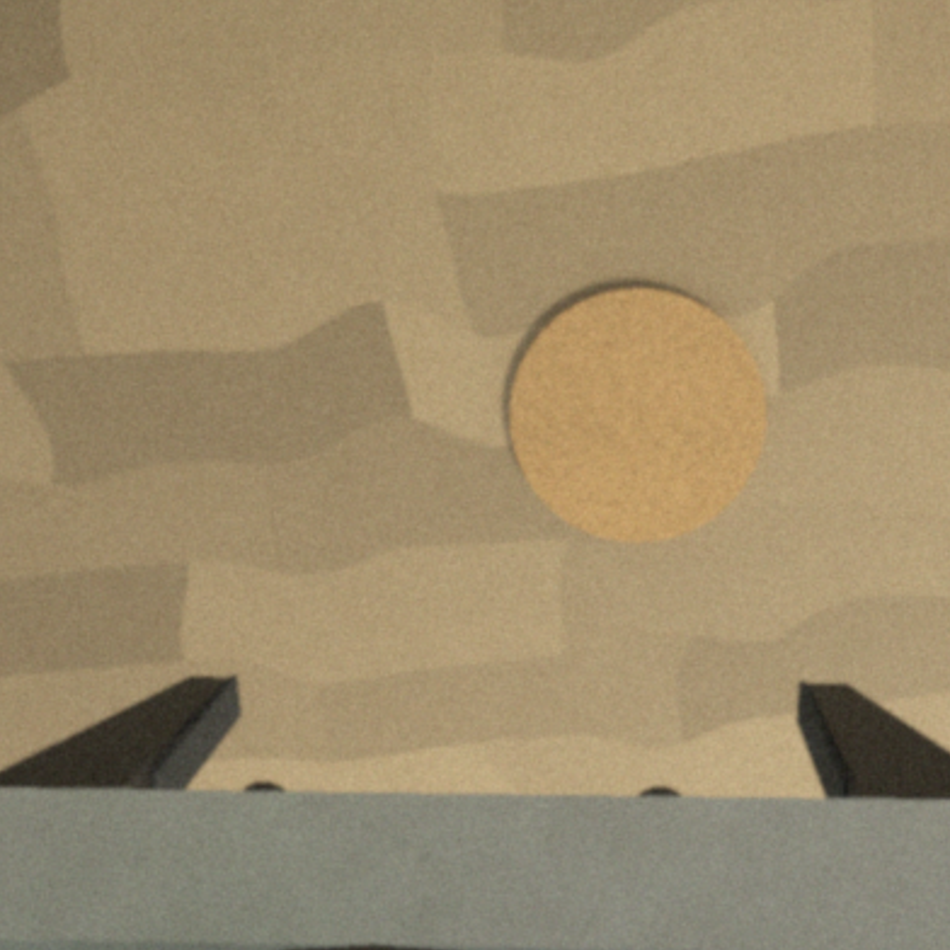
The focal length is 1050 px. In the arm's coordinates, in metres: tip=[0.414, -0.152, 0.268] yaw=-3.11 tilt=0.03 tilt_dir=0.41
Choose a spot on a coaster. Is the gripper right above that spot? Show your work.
Coaster: at (638, 415)
Spot straight below the gripper: (589, 402)
Offset right in the picture ≈ 0.018 m
Offset up in the picture ≈ -0.005 m
Picture right, in the arm's axes = (cos(yaw), sin(yaw)) = (cos(-3.11), sin(-3.11)) = (-1.000, -0.032)
Picture up, in the arm's axes = (-sin(yaw), cos(yaw)) = (0.032, -1.000)
Move = offset right · picture right + offset up · picture up = 0.018 · (-1.000, -0.032) + (-0.005) · (0.032, -1.000) = (-0.018, 0.004) m
New position = tip + move = (0.414, -0.152) + (-0.018, 0.004) = (0.396, -0.148) m
Length of the move = √((-0.018)² + 0.004²) = 0.018 m
Lined up (within 0.02 m)? 0.018 < 0.02, so yes
